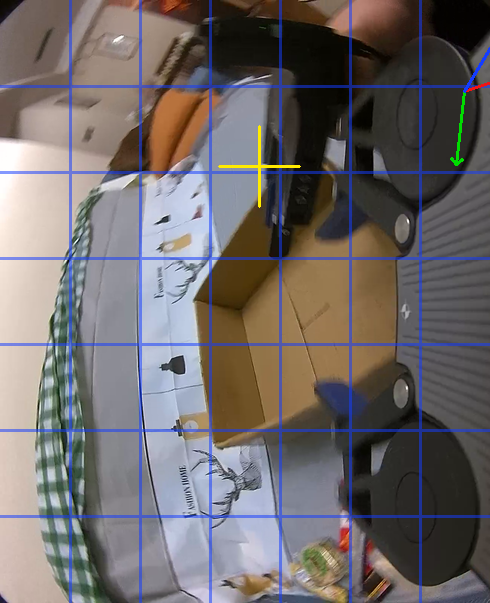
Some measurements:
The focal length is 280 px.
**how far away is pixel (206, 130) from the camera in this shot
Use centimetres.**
104 cm

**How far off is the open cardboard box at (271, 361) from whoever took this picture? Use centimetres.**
46 cm

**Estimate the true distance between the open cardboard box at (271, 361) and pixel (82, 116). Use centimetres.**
339 cm

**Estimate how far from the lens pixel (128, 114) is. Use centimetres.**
251 cm

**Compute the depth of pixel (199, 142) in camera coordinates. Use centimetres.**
108 cm

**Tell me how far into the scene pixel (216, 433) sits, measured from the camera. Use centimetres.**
38 cm

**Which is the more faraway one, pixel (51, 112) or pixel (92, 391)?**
Pixel (51, 112)

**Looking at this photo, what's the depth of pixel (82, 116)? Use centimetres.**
214 cm

